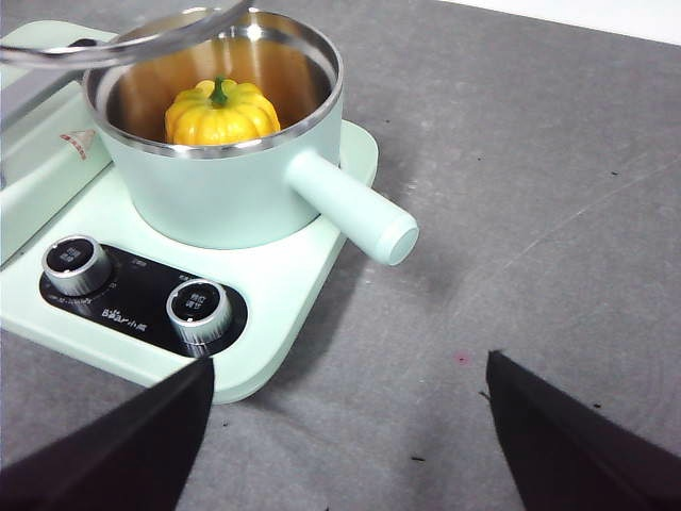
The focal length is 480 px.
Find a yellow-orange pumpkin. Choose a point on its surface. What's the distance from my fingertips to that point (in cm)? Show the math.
Where the fingertips would meet: pixel (352, 369), depth: about 12.3 cm
Yellow-orange pumpkin: pixel (221, 112), depth: about 33.0 cm
Forward = object depth - fingertip depth = 33.0 - 12.3 = 20.7 cm
Right of the fingertips: about -8.8 cm
Down from the fingertips: about -12.7 cm
Distance = sqrt(forward^2 + right^2 + down^2) = sqrt(20.7^2 + (-8.8)^2 + (-12.7)^2) = 25.8 cm
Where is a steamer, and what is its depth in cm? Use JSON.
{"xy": [229, 181], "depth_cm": 27.5}
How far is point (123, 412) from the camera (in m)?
0.09
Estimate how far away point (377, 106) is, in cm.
52.5
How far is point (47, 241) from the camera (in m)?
0.32
